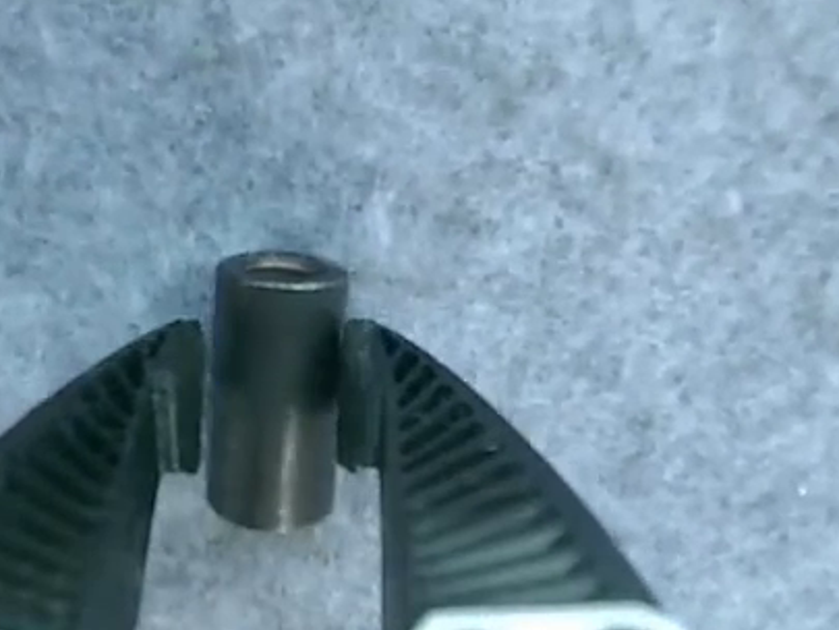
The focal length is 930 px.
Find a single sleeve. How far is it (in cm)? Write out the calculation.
Location: (276, 401)
Opposite edges: (264, 529), (283, 250)
Size in the image = sqrt((283 - 264)^2 + (529 - 250)^2) = 280 px
Real size ≈ 3.6 cm
Distance from the camera = focal length * real size / size in the image = 930 * 3.6 / 280 = 12.0 cm
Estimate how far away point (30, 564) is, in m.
0.083
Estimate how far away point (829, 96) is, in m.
0.128
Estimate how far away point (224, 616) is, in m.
0.141
